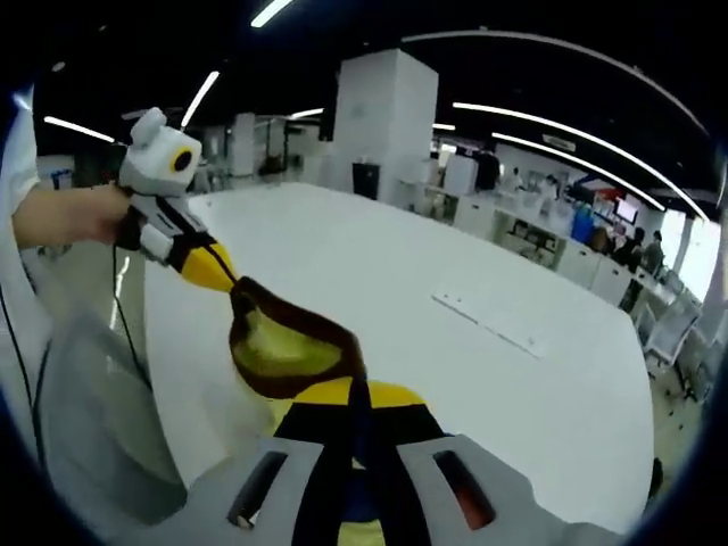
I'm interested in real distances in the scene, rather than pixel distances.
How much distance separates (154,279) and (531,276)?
46.51 inches

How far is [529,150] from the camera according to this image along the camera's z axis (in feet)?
18.93

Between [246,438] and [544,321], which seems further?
[544,321]

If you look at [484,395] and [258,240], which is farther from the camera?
[258,240]

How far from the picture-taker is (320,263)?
637mm

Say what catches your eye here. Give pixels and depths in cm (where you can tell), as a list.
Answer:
- table [375,256]: 71.0 cm
- brown band [298,347]
- strip [489,323]: 46.4 cm

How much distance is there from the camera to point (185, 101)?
344.9 centimetres

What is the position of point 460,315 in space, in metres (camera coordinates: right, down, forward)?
(0.216, 0.090, 0.486)

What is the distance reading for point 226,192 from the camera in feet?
4.81

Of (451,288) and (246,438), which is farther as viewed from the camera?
(451,288)

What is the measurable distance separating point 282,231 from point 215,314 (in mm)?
480

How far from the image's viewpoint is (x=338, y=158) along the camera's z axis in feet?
10.55

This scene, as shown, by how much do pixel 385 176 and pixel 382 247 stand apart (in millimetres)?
2340

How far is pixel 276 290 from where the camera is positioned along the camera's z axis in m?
0.51

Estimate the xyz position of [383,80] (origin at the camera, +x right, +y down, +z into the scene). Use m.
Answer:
(0.304, -2.454, 2.323)

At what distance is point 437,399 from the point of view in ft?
0.99

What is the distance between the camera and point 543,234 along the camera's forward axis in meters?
3.56

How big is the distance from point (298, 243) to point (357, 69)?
10.756 ft
